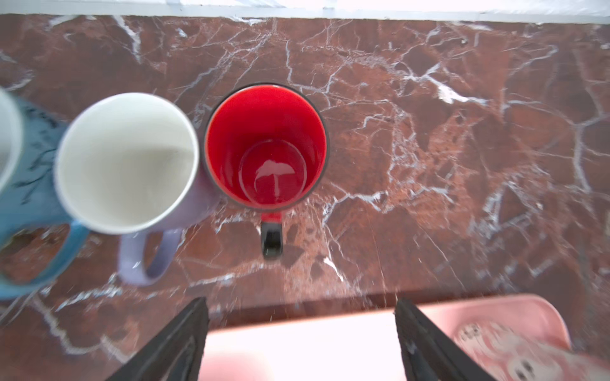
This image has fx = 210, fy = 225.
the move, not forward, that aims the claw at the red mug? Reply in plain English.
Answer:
Needs 40 mm left and 31 mm up to point at the red mug.
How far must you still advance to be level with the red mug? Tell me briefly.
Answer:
163 mm more.
